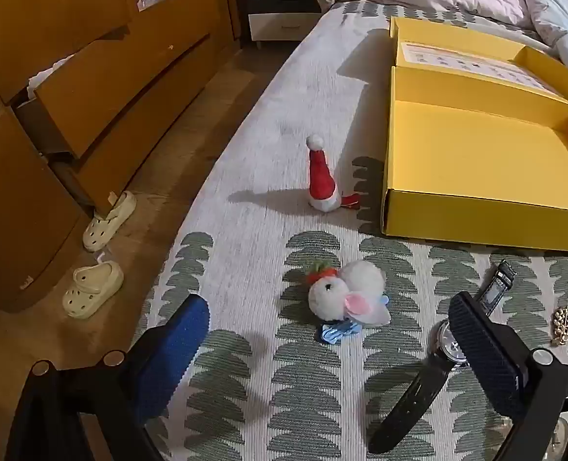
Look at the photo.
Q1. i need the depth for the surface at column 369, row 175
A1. About 29.2 cm

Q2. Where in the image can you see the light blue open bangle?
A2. I don't see the light blue open bangle anywhere in the frame.

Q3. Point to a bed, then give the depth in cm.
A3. column 273, row 405, 17.8 cm

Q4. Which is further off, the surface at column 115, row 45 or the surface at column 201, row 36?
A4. The surface at column 201, row 36

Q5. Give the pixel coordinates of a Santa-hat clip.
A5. column 322, row 179

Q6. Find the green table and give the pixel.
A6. No green table in view, so I can't say.

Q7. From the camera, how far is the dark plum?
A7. I can't find the dark plum in this picture.

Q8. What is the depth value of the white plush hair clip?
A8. About 19.0 cm

